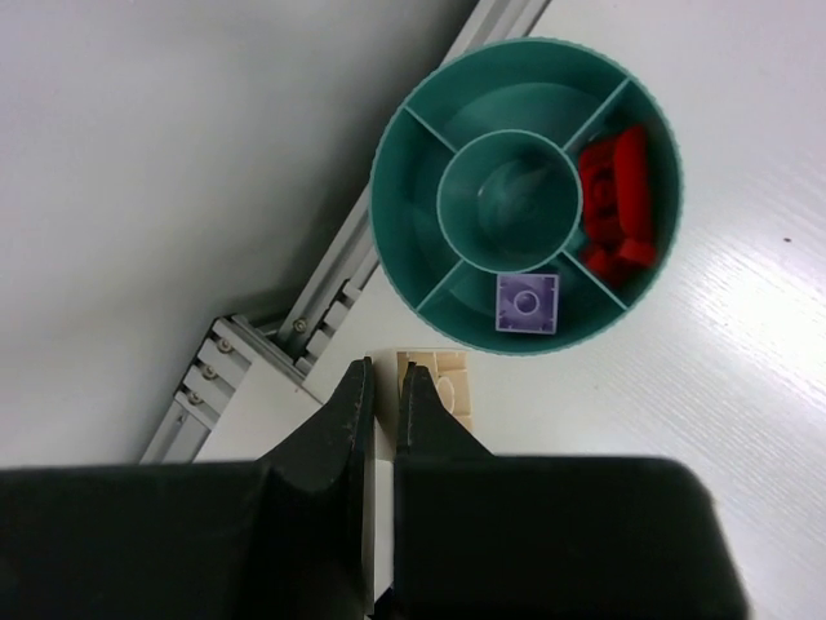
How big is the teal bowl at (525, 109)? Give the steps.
Real size ~ 14.6 cm
Edges: (525, 39), (525, 354)
Size in pixels = 354 - 39 = 315 px
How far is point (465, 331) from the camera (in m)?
0.271
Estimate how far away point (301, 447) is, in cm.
8.4
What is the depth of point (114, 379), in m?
0.367
